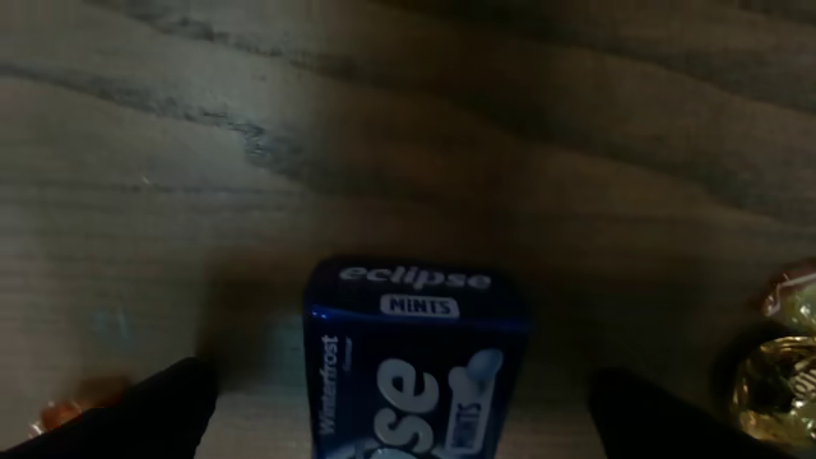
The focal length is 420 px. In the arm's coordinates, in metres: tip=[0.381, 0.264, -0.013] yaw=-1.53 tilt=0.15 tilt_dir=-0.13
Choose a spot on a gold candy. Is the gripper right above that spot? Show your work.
Gold candy: at (775, 375)
Spot straight below the gripper: (407, 361)
Offset right in the picture ≈ 0.080 m
Offset up in the picture ≈ 0.004 m
Picture right, in the arm's axes = (cos(yaw), sin(yaw)) = (cos(-1.53), sin(-1.53)) = (0.041, -0.999)
Picture up, in the arm's axes = (-sin(yaw), cos(yaw)) = (0.999, 0.041)
Move = offset right × picture right + offset up × picture up = 0.080 × (0.041, -0.999) + 0.004 × (0.999, 0.041) = (0.007, -0.080) m
Goal = tip + move = (0.381, 0.264) + (0.007, -0.080) = (0.388, 0.184) m
Length of the move = √(0.007² + (-0.080)²) = 0.080 m
Lined up (within 0.02 m)? 0.080 ≥ 0.02, so no
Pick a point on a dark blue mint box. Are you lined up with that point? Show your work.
Dark blue mint box: at (415, 370)
Spot straight below the gripper: (407, 361)
Offset right in the picture ≈ 0.001 m
Offset up in the picture ≈ 0.017 m (measured in the arm's xy plane; from this camera angle, the point appears below the landing spot)
Picture right, in the arm's axes = (cos(yaw), sin(yaw)) = (cos(-1.53), sin(-1.53)) = (0.041, -0.999)
Picture up, in the arm's axes = (-sin(yaw), cos(yaw)) = (0.999, 0.041)
Move = offset right × picture right + offset up × picture up = 0.001 × (0.041, -0.999) + 0.017 × (0.999, 0.041) = (0.017, 0.000) m
Goal = tip + move = (0.381, 0.264) + (0.017, 0.000) = (0.398, 0.264) m
Length of the move = √(0.017² + 0.000²) = 0.017 m
Lined up (within 0.02 m)? 0.017 < 0.02, so yes
